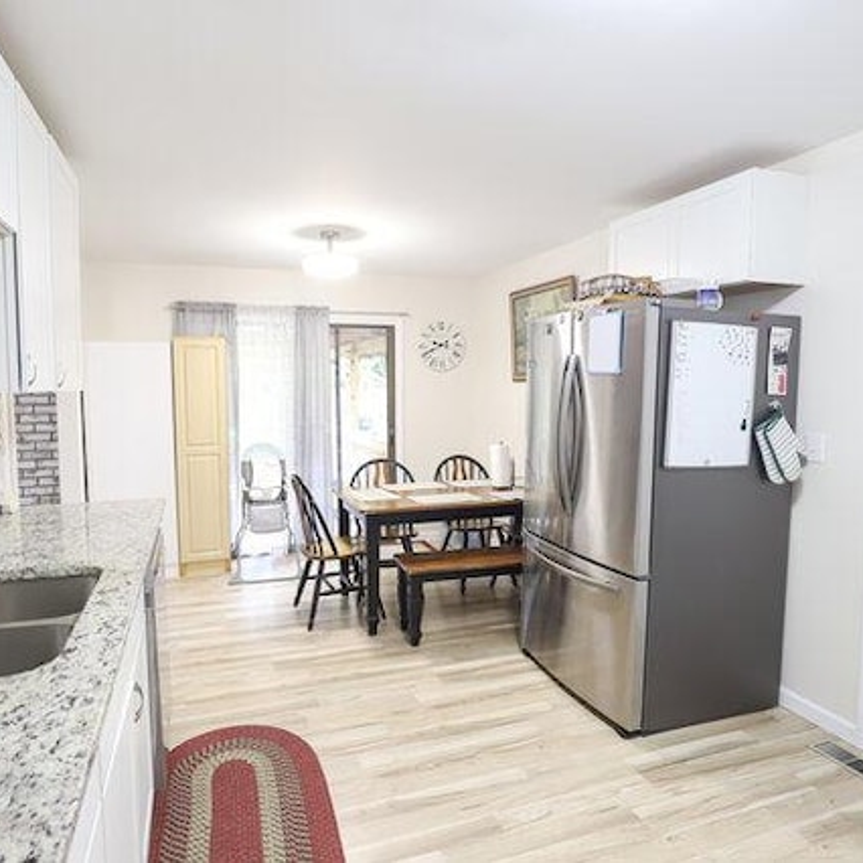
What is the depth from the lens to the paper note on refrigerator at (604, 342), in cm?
257.0
